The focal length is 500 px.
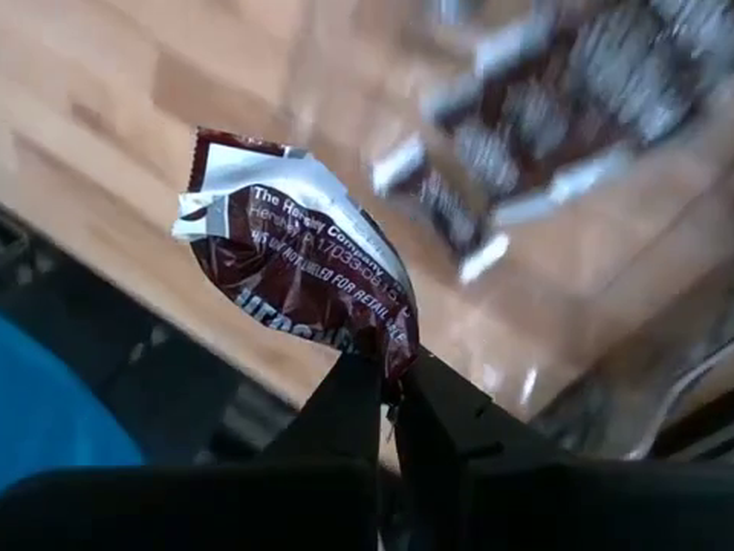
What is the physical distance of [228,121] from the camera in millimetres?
285

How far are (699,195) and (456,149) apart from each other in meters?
0.10

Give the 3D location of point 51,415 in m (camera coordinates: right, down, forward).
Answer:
(-0.356, 0.158, 0.539)

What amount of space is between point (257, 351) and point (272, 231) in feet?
1.04

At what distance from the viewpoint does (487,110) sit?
228 mm

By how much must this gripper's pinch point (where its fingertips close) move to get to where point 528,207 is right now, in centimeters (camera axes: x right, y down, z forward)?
(7.2, -5.2, 13.5)

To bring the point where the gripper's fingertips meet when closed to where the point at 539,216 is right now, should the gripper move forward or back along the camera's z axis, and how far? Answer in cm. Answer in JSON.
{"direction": "forward", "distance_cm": 13.6}

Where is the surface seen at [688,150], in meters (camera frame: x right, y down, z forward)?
(0.131, -0.051, 0.206)

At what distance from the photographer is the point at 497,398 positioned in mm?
319

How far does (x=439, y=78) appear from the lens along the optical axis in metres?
0.23

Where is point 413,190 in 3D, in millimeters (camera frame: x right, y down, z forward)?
(24, -45, 263)

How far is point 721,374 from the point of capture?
25.2cm

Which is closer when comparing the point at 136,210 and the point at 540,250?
the point at 540,250

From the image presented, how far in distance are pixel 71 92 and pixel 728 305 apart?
15.64 inches

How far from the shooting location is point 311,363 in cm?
37.3

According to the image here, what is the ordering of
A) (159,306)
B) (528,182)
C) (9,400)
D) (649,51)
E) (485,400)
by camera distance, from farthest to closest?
1. (9,400)
2. (159,306)
3. (528,182)
4. (649,51)
5. (485,400)

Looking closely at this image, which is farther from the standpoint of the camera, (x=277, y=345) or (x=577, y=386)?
(x=277, y=345)

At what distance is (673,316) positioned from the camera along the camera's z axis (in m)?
0.25

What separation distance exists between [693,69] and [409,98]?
0.11 m

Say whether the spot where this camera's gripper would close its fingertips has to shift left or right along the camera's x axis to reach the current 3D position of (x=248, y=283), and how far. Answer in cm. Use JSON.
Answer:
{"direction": "left", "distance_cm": 2.8}

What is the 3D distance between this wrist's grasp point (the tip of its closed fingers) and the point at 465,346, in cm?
20.6

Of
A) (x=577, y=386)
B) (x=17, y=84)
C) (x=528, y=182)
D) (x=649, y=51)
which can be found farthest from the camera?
(x=17, y=84)

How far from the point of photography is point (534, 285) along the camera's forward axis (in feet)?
0.87

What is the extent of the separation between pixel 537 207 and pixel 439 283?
72mm

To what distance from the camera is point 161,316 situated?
1.375 feet

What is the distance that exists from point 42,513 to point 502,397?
0.31m

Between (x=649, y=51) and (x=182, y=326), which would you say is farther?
(x=182, y=326)
